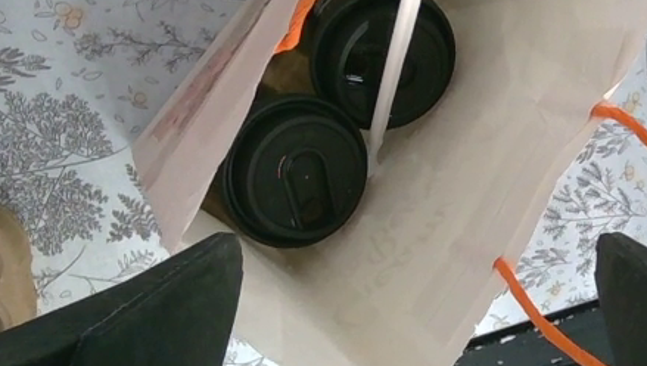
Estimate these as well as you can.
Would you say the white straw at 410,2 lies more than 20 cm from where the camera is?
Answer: Yes.
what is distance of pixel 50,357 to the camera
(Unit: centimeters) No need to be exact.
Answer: ~8 cm.
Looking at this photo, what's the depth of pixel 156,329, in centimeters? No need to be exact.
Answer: ~11 cm.
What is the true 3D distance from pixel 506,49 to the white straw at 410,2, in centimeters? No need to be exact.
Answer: ~7 cm.
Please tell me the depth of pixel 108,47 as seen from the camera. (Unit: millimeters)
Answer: ~446 mm.
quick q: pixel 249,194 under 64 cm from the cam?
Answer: Yes.
